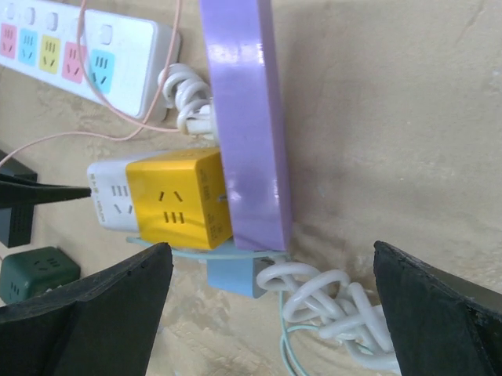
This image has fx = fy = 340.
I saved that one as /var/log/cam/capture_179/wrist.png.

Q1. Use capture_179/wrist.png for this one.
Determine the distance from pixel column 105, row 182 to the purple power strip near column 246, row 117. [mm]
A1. 135

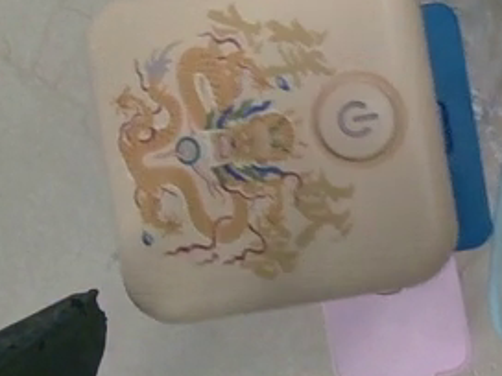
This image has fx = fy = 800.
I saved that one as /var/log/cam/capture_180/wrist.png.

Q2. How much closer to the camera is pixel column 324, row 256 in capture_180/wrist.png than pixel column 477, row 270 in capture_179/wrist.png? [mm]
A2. 58

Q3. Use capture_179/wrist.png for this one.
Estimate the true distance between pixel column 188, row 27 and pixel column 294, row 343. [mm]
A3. 273

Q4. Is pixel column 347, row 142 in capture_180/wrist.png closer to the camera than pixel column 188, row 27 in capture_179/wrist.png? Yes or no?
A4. yes

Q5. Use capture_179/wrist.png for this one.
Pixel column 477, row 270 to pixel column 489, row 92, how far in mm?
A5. 102

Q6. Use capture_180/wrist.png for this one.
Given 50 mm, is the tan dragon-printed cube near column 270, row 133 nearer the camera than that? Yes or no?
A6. no

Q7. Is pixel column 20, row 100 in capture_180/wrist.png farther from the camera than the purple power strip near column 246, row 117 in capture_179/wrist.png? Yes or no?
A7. yes

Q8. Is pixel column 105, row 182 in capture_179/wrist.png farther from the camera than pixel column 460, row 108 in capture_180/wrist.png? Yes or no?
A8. yes

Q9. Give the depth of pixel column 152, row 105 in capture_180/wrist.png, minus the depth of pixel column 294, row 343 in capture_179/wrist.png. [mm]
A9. -125

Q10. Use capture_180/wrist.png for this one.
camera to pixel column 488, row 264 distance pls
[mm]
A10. 265

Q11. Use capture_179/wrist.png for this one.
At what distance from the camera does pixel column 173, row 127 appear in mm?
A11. 311

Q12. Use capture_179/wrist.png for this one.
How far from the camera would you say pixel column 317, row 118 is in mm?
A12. 234

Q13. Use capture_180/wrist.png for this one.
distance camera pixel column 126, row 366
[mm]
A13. 286

